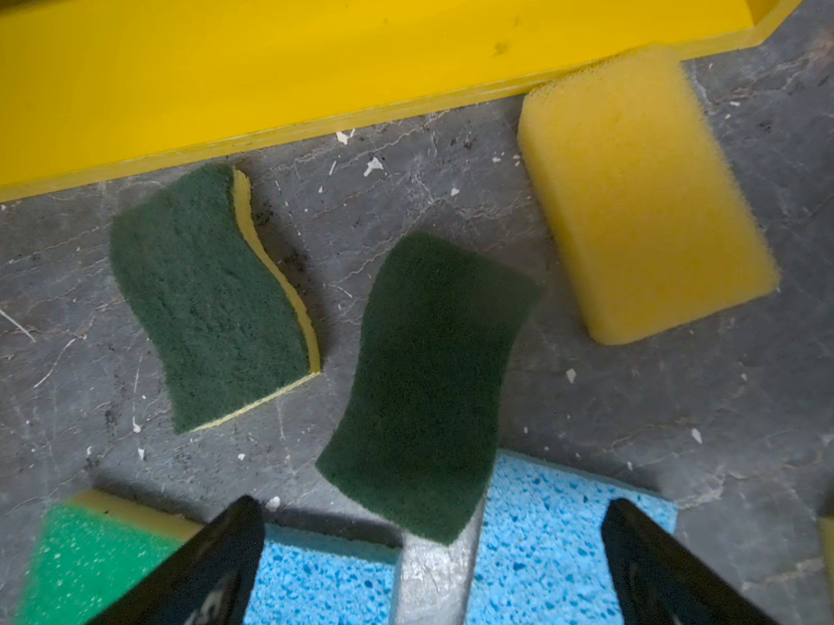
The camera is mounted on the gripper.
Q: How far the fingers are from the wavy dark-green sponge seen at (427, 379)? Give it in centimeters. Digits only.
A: 6.4
